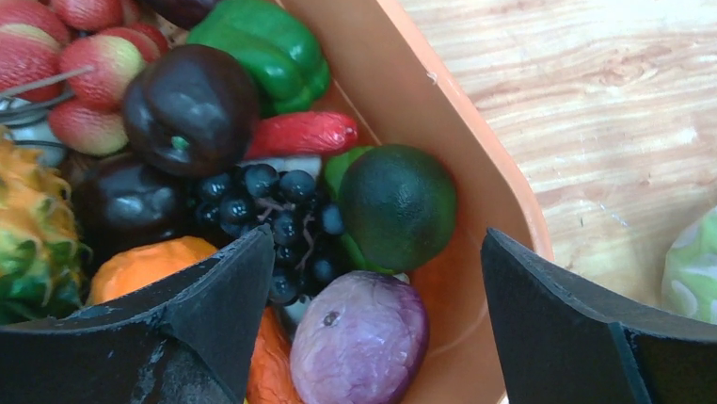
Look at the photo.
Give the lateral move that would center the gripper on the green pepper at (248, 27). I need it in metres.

left: 0.075 m

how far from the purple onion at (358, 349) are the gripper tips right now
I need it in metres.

0.065 m

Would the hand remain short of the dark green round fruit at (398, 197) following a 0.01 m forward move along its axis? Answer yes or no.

yes

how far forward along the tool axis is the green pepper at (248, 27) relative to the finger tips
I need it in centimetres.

13.5 cm

